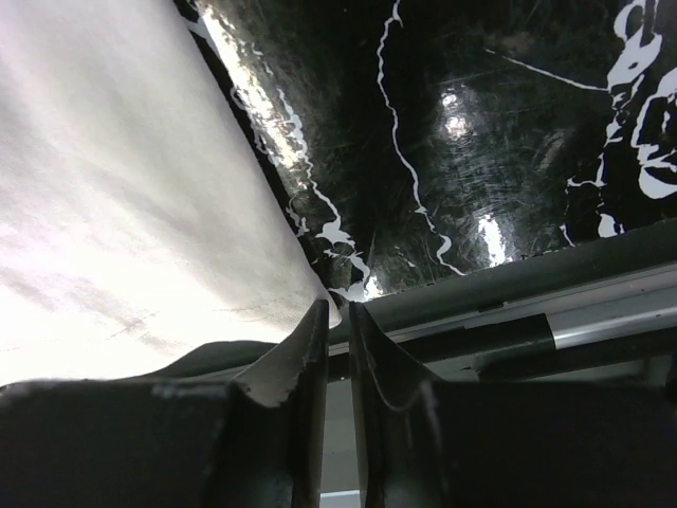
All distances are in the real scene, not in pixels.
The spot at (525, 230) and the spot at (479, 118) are 42 mm apart.
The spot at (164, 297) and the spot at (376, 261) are 76 mm apart.
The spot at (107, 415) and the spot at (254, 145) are 95 mm apart.
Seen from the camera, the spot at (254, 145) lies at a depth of 117 mm.
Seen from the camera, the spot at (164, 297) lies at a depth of 146 mm.
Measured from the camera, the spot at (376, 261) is 143 mm away.
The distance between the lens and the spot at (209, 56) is 102 mm.
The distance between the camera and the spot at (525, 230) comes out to 130 mm.
